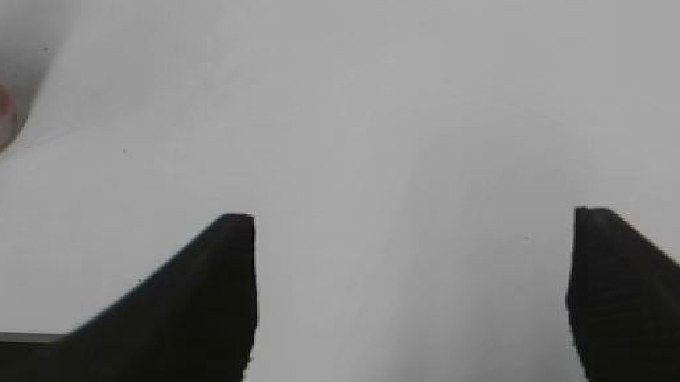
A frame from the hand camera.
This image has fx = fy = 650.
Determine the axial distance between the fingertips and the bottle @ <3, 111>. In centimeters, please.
Something like 28.9 cm.
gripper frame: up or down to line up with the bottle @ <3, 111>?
Move down.
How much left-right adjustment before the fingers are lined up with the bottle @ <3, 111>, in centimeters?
Maybe 25.7 cm left.
